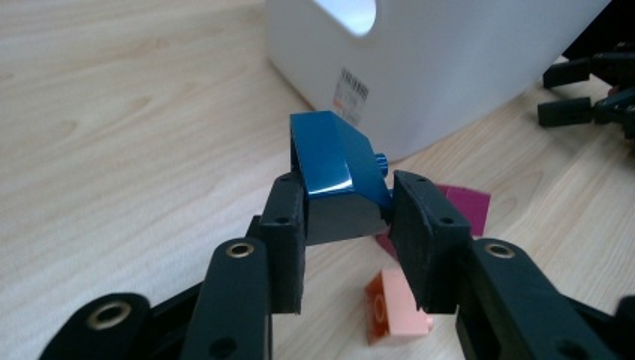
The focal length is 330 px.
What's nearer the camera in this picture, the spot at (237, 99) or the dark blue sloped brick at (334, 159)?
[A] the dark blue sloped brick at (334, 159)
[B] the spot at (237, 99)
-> [A] the dark blue sloped brick at (334, 159)
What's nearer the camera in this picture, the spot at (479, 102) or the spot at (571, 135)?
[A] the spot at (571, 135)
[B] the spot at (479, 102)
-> [B] the spot at (479, 102)
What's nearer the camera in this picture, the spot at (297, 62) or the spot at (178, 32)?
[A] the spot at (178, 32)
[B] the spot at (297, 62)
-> [B] the spot at (297, 62)
